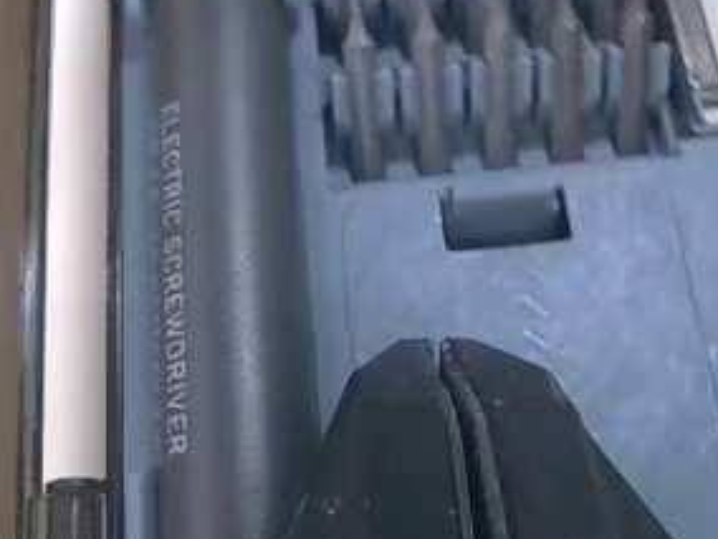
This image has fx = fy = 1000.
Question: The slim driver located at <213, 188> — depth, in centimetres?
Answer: 10.9 cm

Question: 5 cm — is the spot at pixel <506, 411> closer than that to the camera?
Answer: no

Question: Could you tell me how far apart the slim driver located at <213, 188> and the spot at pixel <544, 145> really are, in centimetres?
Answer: 4.1 cm

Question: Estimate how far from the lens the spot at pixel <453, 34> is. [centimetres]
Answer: 12.6 cm

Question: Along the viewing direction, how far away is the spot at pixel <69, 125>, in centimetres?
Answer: 13.3 cm

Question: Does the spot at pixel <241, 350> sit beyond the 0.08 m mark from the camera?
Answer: yes

